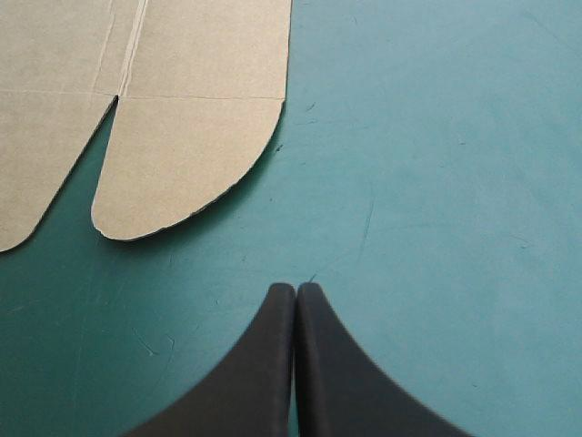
Does point (358, 357) lie farther from the camera than point (93, 107)? (Y/N)
Answer:
N
What depth would a depth sensor at the camera report for point (258, 376)? A rough figure will do. Spell it out.
Answer:
Seventy-six millimetres
Point (310, 419) further away than point (281, 115)? (Y/N)
Answer:
N
